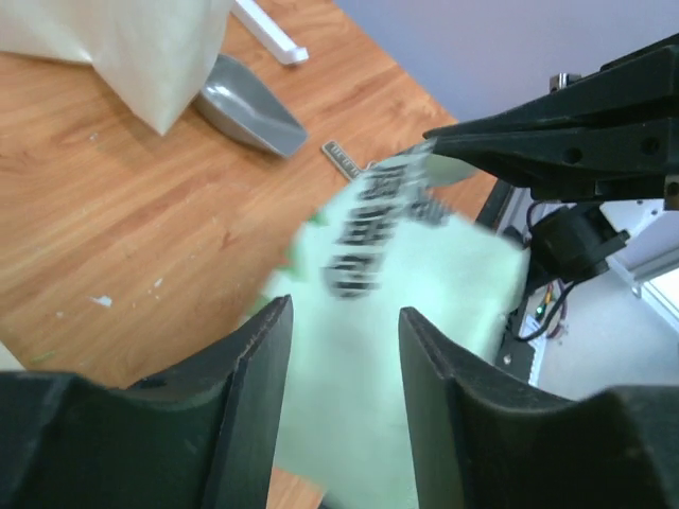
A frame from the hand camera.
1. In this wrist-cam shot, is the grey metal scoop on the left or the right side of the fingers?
Left.
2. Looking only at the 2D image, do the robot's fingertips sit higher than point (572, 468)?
Yes.
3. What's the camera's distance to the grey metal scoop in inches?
~18.4 inches.
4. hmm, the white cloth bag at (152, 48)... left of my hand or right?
Left.
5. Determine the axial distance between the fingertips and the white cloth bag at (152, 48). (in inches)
~8.8 inches.
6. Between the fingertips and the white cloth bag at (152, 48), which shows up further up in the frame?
The white cloth bag at (152, 48).
